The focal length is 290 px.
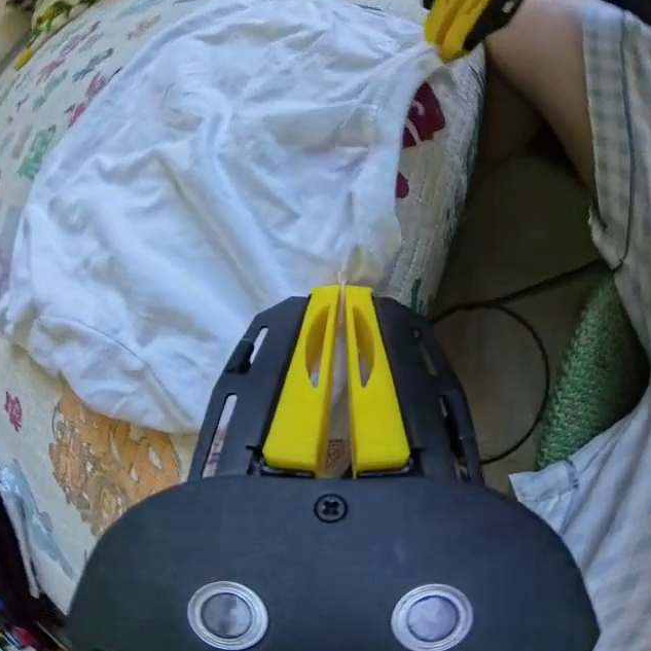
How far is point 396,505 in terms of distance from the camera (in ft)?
0.169

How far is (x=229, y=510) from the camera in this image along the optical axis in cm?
5.2

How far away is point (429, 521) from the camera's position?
48 millimetres

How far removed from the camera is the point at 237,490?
55mm

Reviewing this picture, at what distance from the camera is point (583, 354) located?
169 mm

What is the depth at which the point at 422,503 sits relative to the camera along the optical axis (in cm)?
5.1

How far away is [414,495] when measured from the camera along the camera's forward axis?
0.053 m
